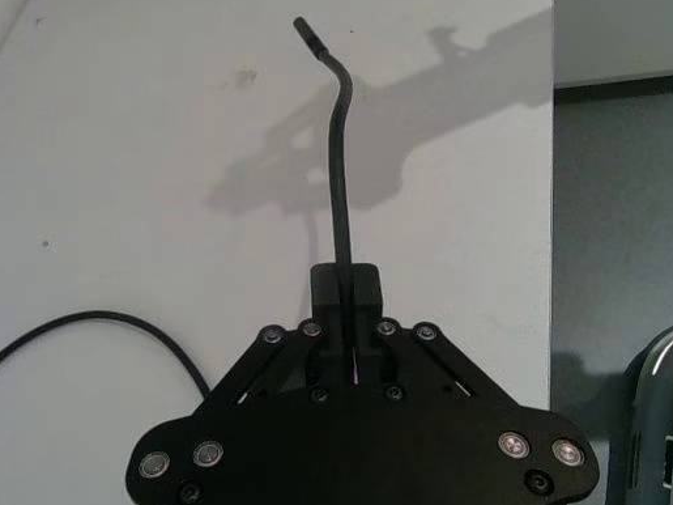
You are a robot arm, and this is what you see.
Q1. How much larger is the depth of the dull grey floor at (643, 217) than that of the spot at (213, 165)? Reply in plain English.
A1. It's 547 millimetres farther away.

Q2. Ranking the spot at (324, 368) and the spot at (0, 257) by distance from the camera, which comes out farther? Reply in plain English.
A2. The spot at (0, 257) is the farther one.

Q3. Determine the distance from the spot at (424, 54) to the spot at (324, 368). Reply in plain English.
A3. ~255 millimetres

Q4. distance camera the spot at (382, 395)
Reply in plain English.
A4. Somewhere near 110 millimetres.

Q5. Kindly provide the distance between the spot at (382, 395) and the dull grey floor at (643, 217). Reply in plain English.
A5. approx 931 millimetres

